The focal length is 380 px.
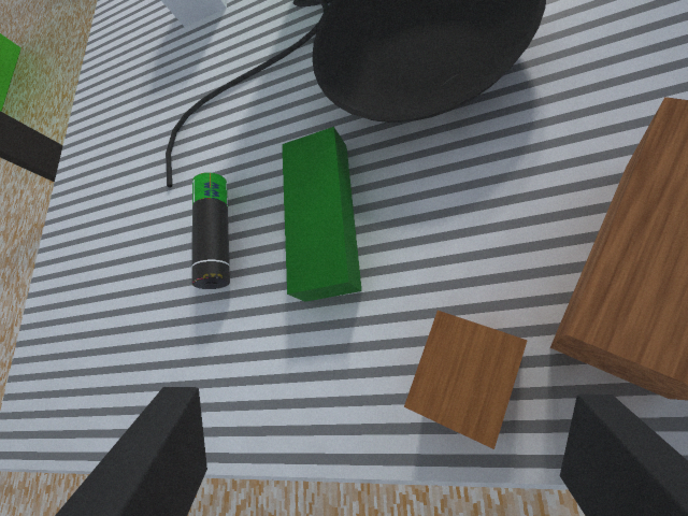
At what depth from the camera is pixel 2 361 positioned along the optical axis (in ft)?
5.426

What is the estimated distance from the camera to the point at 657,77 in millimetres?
176

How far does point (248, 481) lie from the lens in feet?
3.582

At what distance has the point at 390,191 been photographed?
0.686 ft

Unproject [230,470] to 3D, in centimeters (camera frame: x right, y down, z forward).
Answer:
(-5.8, 10.8, 19.5)

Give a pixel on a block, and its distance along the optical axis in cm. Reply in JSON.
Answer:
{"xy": [466, 377], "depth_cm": 13.2}

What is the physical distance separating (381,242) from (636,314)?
114mm

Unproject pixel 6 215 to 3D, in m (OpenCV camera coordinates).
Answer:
(-1.751, -0.221, 1.995)

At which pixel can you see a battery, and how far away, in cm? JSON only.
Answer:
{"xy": [210, 232], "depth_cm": 22.4}

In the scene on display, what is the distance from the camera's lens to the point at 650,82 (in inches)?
6.93

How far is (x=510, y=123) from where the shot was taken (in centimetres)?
19.5

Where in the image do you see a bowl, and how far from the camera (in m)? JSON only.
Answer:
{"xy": [418, 53], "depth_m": 0.225}

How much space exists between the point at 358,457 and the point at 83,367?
198mm

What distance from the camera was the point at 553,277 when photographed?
16.7 cm

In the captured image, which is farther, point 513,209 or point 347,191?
point 347,191

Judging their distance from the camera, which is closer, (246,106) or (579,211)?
(579,211)

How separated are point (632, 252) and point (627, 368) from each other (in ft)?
0.123

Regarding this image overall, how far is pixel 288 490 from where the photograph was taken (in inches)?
41.05

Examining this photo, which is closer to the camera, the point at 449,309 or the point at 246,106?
the point at 449,309

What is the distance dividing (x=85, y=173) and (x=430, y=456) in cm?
33.6
